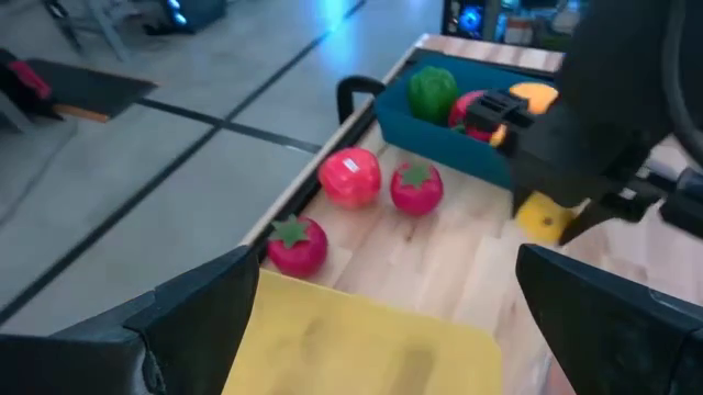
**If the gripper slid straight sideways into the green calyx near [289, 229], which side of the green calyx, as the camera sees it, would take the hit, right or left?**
Right.

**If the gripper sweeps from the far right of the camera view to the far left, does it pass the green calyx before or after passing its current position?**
After.

